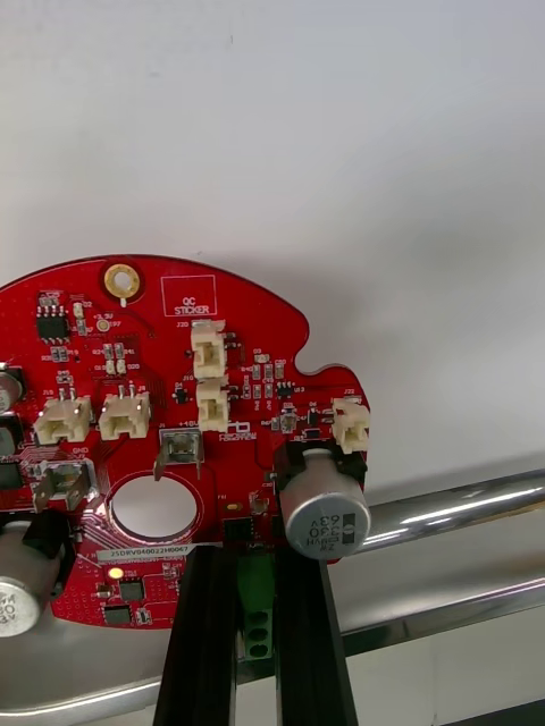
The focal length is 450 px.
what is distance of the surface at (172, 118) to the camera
approx. 10.4 centimeters
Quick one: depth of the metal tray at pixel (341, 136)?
approx. 11.0 centimeters
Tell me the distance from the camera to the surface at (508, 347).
approx. 13.8 centimeters
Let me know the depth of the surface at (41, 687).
approx. 12.5 centimeters
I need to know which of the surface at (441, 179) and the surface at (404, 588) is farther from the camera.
the surface at (404, 588)
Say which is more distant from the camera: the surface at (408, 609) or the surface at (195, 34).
the surface at (408, 609)
